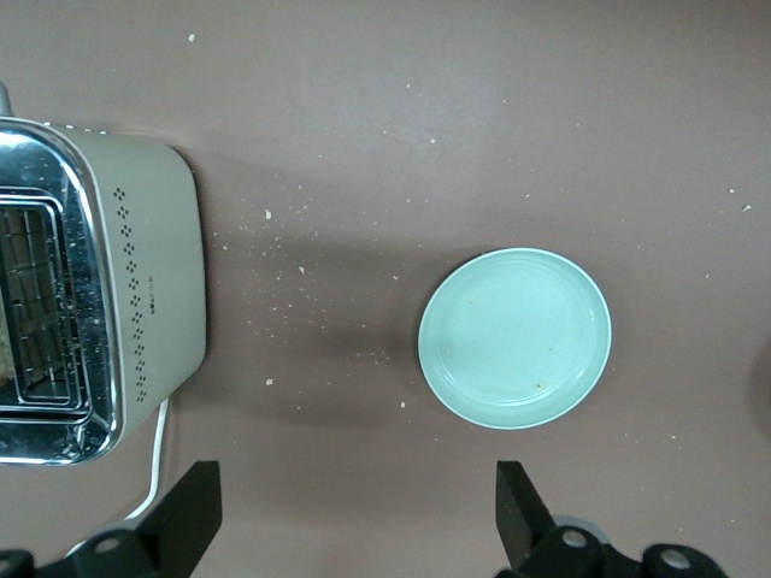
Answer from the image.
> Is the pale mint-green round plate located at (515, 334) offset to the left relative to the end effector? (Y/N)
N.
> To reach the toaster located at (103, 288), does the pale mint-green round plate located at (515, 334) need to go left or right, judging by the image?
Left.
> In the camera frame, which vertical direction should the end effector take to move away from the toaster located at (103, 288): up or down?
Down.
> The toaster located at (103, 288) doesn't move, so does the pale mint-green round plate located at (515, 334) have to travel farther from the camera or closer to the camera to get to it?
Closer.
